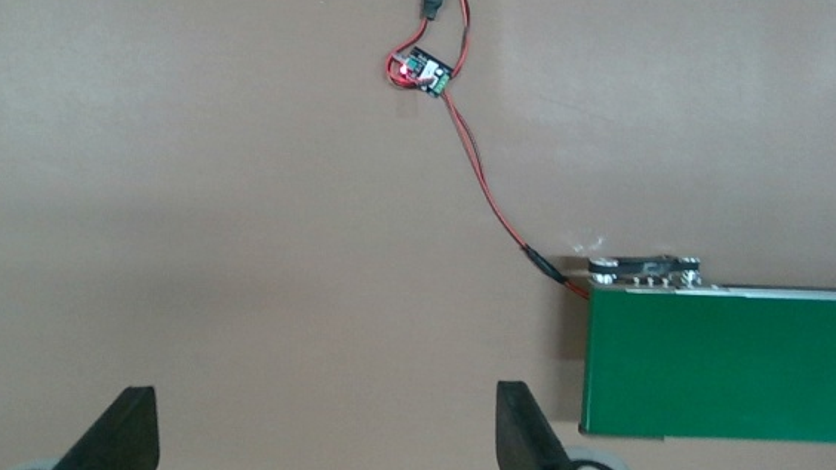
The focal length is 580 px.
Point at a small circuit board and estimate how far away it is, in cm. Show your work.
Pixel: (426, 70)
Endpoints: (406, 60), (446, 85)
Size in pixels = √((446 − 406)² + (85 − 60)²) = 47 px
Actual size ≈ 5.0 cm
Depth = focal length × actual size / size in pixels = 580 × 5.0 / 47 = 61.7 cm
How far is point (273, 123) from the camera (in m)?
0.62
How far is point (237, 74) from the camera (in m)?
0.62
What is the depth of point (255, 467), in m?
0.65
